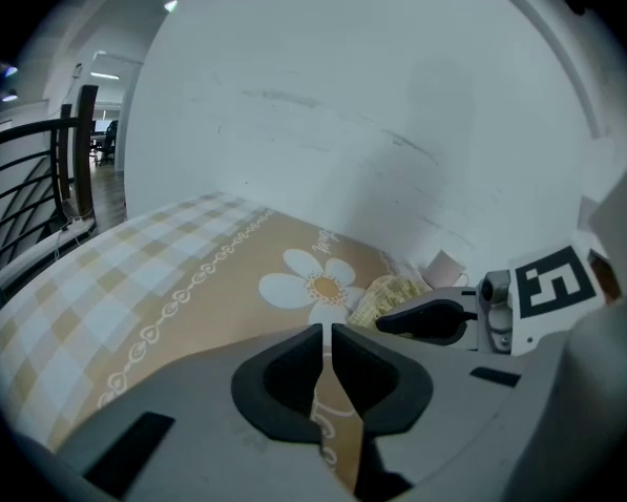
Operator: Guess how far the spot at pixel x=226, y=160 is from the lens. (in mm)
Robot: Roughly 368 mm
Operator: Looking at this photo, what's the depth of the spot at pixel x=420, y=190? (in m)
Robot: Roughly 0.346 m
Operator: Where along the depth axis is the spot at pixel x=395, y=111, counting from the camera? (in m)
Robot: Roughly 0.270 m
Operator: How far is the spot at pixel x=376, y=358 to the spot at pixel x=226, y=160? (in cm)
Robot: Roughly 50.2 cm
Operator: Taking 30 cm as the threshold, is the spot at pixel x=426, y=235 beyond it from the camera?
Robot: Yes
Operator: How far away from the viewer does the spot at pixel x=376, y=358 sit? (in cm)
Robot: Roughly 6.1 cm
